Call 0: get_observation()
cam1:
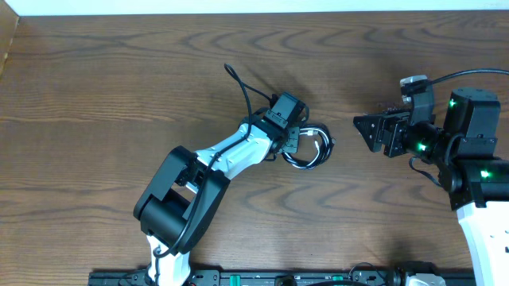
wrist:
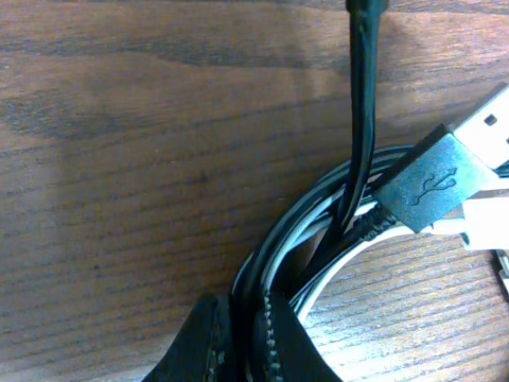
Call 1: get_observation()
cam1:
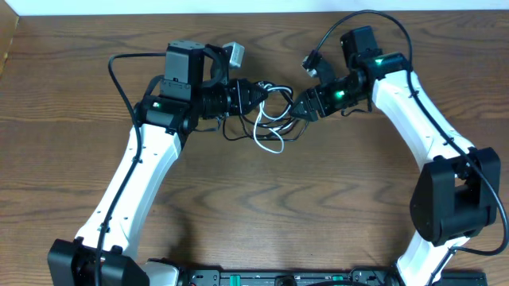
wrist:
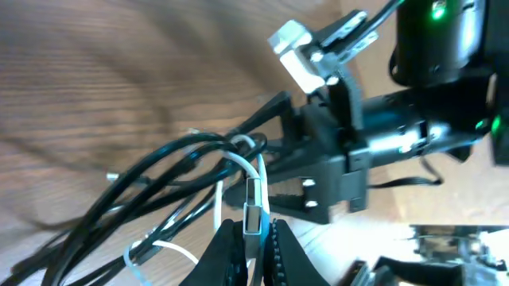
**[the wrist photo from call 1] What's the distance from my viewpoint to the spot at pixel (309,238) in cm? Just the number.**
51.2

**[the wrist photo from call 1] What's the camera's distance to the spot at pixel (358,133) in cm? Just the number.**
17.4

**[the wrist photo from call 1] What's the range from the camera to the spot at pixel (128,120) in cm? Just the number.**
30.6

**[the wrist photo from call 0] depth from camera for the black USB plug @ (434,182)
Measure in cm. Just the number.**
8.1

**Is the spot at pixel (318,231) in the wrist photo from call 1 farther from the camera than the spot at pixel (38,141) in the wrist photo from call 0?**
yes

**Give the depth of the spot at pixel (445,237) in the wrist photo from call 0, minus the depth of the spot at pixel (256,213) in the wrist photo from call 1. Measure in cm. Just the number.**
2.3

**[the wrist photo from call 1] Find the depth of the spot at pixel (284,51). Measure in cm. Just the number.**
16.2

